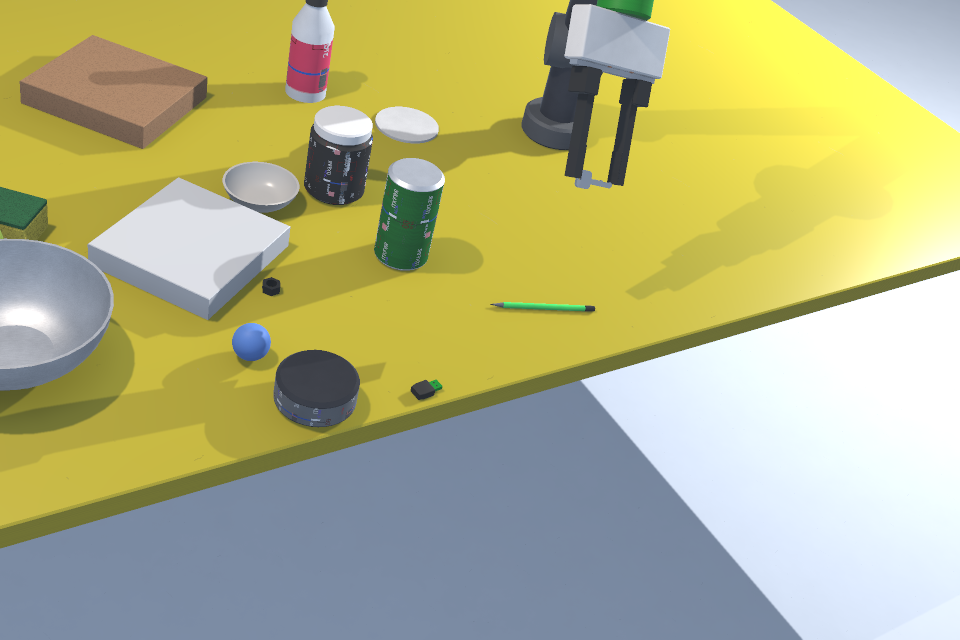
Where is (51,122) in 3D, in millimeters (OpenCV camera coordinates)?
(-544, -251, 1478)

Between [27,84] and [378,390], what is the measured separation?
25.46 inches

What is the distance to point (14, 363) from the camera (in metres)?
1.146

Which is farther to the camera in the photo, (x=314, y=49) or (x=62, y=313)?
(x=314, y=49)

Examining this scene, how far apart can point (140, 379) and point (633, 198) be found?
0.752 metres

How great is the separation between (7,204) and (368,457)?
0.904 m

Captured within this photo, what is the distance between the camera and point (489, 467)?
6.807 ft

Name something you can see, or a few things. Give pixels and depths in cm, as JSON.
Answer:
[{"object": "box", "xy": [114, 91], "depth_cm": 150.0}, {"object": "jar", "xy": [338, 155], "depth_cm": 141.2}]

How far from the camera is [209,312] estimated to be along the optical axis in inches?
49.23

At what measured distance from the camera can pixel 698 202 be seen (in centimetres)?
164.8

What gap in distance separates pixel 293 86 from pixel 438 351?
21.20 inches

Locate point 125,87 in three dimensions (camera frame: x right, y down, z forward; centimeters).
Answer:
(-46.1, -30.2, 151.3)

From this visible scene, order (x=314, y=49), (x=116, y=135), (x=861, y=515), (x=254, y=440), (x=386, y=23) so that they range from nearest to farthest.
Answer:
(x=254, y=440)
(x=116, y=135)
(x=314, y=49)
(x=386, y=23)
(x=861, y=515)

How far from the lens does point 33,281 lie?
47.28 inches

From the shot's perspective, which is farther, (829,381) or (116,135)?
(829,381)

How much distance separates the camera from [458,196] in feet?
5.041

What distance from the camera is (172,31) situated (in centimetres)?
171.7

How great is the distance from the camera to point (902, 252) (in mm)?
1657
